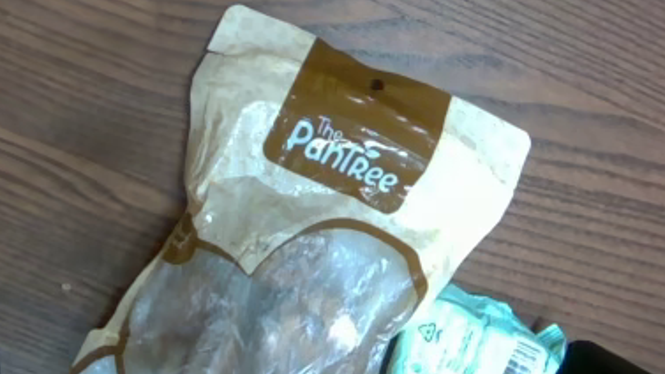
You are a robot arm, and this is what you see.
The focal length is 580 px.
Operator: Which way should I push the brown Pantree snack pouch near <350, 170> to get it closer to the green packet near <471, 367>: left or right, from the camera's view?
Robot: right
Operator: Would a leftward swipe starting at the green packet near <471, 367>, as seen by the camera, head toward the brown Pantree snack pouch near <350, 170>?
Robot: yes
